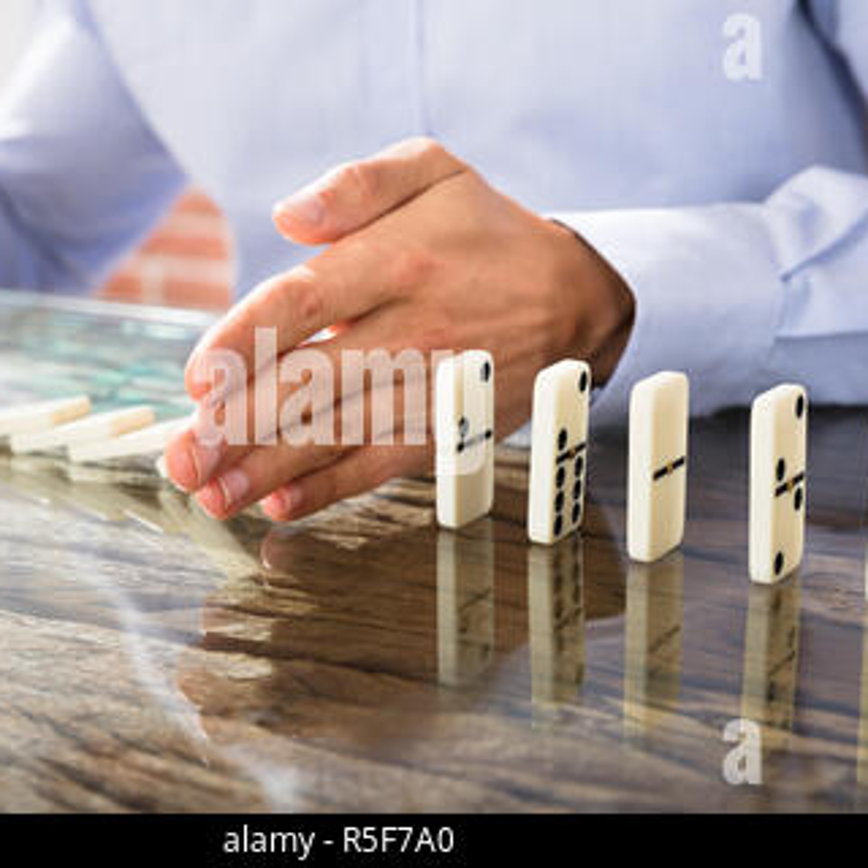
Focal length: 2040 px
- Judging by the image, how wide do you think the shirt cuff at 690,299 is?
- 2.8 inches
- What's the camera's distance to the shirt cuff at 690,299?
- 27.7 inches
